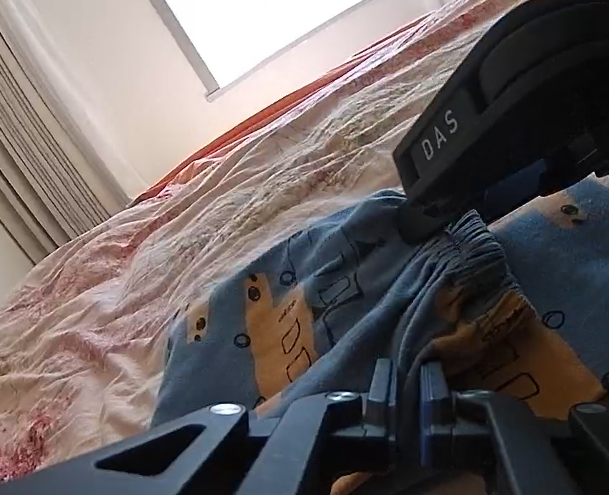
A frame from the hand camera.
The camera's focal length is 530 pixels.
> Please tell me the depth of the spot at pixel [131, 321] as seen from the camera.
47.5 centimetres
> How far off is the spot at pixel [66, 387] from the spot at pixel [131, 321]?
9.0 centimetres
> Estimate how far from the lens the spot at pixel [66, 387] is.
41.9 centimetres
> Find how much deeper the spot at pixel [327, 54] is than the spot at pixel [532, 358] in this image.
256.8 centimetres
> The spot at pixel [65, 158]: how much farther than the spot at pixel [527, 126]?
240.9 centimetres
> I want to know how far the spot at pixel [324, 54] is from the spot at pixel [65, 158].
147.6 centimetres
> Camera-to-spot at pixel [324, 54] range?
272.9 centimetres
